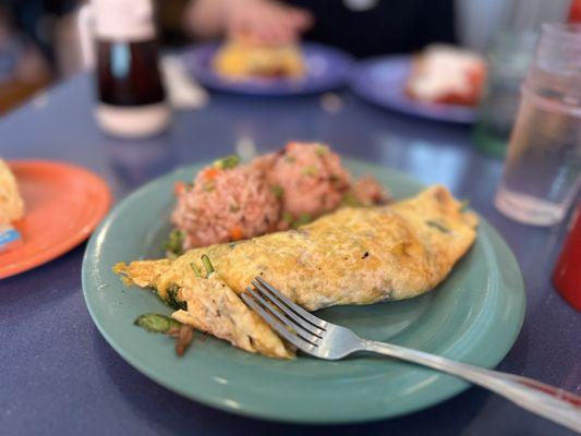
> which is nearer, the purple plate at pixel column 314, row 80 or the omelette at pixel column 313, row 265
The omelette
> camera to the fork tine at pixel column 286, row 319 distance pls
Use cm.
41.1 cm
> What is the distance between the camera and the teal plate at pixel column 305, row 379 (cm)?
37.4 cm
> How far is the spot at column 575, row 282 from where the picture was taken (cm)?
48.9 cm
> In this image, which is closer: the spot at column 533, row 123 or the spot at column 155, row 326?
The spot at column 155, row 326
> Can you estimate how far the fork tine at pixel column 286, row 319 is from the purple plate at pixel column 314, row 80 (cm)?
55.5 cm
> does the camera sit more than 20 cm from the spot at column 159, row 278
Yes
